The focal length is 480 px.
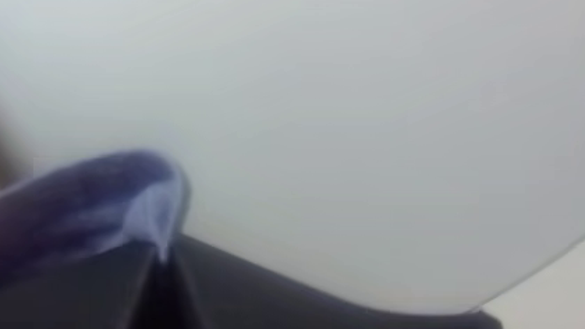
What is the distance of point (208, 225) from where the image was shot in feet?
2.617

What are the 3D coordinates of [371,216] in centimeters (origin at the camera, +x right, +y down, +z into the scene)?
(13.1, 8.5, 77.8)

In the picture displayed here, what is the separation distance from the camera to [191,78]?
707 mm

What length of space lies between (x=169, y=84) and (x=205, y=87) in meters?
0.058

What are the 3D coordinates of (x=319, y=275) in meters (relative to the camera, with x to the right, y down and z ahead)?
(0.053, 0.192, 0.824)

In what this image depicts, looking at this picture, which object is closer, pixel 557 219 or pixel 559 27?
pixel 559 27

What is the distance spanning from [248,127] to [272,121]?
38 mm

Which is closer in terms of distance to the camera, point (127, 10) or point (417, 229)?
point (127, 10)

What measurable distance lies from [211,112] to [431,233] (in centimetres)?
41.7

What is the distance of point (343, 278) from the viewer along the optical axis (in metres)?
0.824

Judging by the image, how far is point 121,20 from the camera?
0.679 metres

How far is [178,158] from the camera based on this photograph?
75.5 cm

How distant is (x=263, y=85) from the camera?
0.707m

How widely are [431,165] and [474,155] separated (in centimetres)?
7.5

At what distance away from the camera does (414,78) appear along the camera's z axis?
693 mm

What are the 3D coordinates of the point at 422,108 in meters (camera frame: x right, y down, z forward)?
(0.201, -0.081, 0.709)

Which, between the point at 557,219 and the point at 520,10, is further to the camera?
the point at 557,219

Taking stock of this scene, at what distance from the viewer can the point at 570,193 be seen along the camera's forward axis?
747 mm

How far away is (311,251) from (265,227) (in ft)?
0.294

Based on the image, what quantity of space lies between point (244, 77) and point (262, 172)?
0.502ft

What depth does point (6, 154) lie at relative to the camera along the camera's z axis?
30.39 inches
